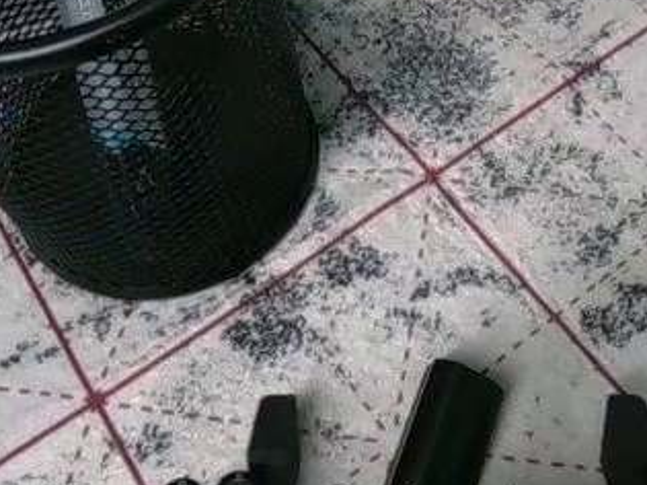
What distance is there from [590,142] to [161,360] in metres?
0.126

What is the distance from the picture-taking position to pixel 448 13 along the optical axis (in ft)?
0.796

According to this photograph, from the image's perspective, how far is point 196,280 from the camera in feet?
0.676

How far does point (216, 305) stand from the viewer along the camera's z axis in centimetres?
20.8

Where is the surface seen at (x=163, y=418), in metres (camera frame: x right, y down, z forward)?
(-0.036, 0.040, 0.197)

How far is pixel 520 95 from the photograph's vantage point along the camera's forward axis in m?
0.226

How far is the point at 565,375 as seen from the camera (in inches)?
7.47

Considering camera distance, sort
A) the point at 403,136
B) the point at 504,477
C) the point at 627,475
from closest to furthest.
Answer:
the point at 627,475 < the point at 504,477 < the point at 403,136

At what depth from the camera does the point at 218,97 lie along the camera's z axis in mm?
160

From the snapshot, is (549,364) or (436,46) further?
(436,46)

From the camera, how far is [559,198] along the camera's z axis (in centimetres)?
21.0

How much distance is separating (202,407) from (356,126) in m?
0.086

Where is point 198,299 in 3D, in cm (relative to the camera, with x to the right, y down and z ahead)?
(-3.1, 1.4, 21.0)

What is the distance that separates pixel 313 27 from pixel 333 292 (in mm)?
88

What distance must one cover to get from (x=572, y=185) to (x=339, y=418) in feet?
0.281

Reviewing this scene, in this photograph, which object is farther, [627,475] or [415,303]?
[415,303]

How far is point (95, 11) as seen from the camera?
6.73 inches

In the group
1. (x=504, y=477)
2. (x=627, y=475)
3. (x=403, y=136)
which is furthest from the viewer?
(x=403, y=136)

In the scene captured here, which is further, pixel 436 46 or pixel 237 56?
pixel 436 46

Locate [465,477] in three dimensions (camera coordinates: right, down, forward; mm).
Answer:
(29, 48, 168)

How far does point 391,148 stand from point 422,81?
0.082 ft

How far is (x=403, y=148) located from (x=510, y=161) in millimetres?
30

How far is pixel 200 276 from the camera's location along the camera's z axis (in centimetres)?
20.6
